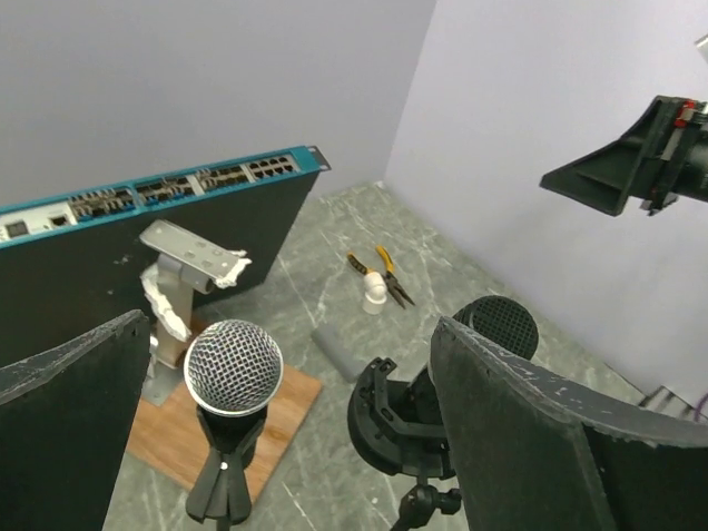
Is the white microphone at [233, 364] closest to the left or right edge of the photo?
Left
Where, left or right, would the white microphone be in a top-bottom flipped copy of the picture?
Left
